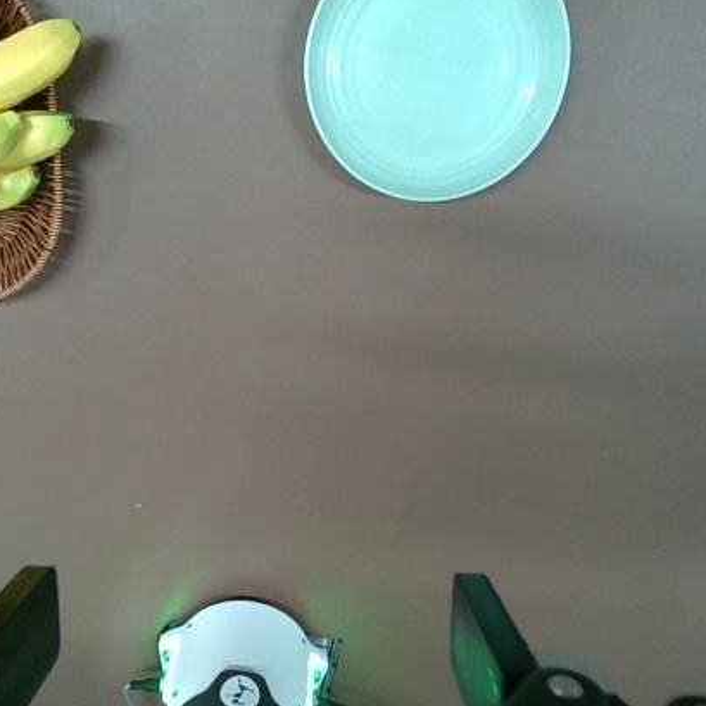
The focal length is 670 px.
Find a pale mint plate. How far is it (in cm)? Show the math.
Position in the image: (437, 49)
Endpoints: (304, 69), (568, 69)
Size in pixels = 568 - 304 = 264 px
Real size ~ 19.9 cm
Depth = focal length * real size / size in pixels = 670 * 19.9 / 264 = 50.5 cm
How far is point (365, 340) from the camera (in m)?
0.608
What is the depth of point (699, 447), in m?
0.640
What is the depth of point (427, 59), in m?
0.516
